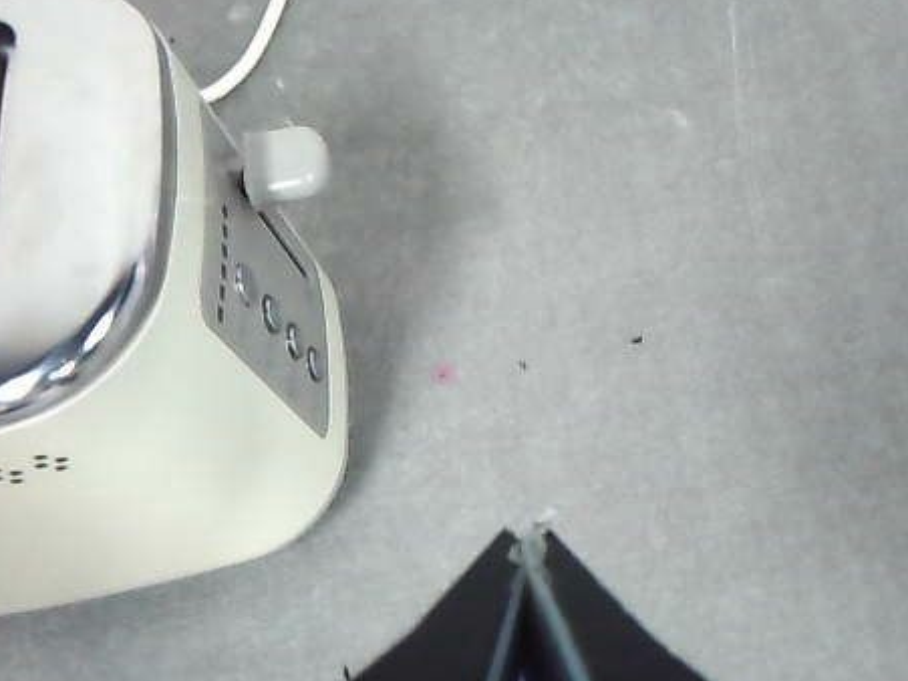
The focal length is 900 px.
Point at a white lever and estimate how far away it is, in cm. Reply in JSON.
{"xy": [284, 162], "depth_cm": 30.2}
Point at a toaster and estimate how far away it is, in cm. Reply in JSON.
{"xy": [101, 397], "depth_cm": 23.9}
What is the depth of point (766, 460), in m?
0.377
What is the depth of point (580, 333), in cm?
41.2
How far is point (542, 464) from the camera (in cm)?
38.9
